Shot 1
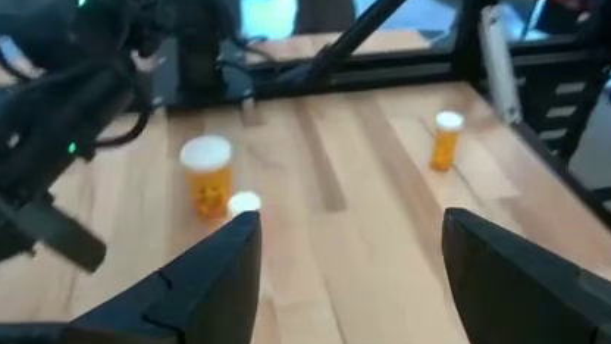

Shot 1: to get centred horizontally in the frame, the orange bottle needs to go right.
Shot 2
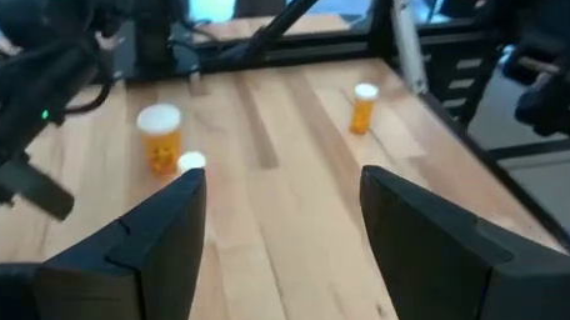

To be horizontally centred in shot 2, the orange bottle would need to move right.
